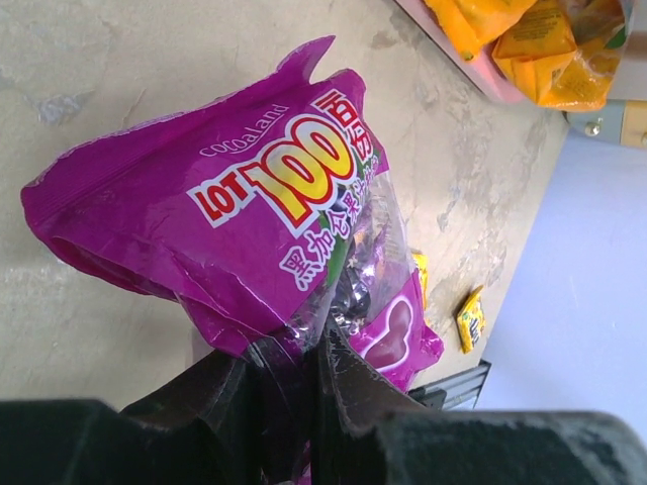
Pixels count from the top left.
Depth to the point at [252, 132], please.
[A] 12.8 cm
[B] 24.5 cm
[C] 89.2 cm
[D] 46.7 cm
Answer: [A] 12.8 cm
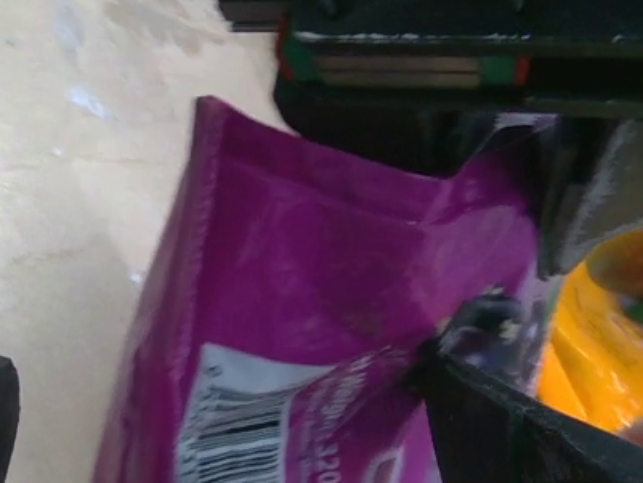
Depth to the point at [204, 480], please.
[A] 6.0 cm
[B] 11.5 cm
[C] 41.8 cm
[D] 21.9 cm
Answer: [B] 11.5 cm
